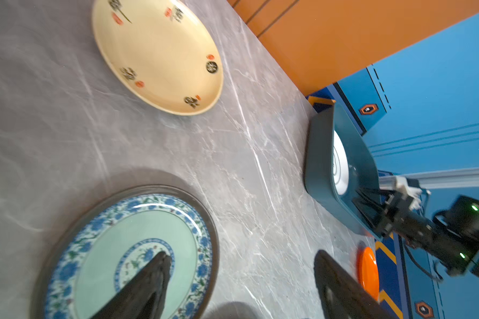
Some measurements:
Operator: If this photo were printed on thin paper, held up to a light and viewed from the back, on which side would the patterned plate at [152, 218] be: right or left?
Robot: right
Operator: Pulling the patterned plate at [152, 218] to centre it in the picture: is the trailing edge its right or left side?
Robot: left
Operator: Nudging the yellow plate at [156, 44] so it sits further from the image's vertical centre line means moving it which way, right or left?
Robot: left
Operator: If the arm reached for the image centre instead of the yellow plate at [156, 44], which way would it need to shift to reach the yellow plate at [156, 44], right or left?
Robot: left
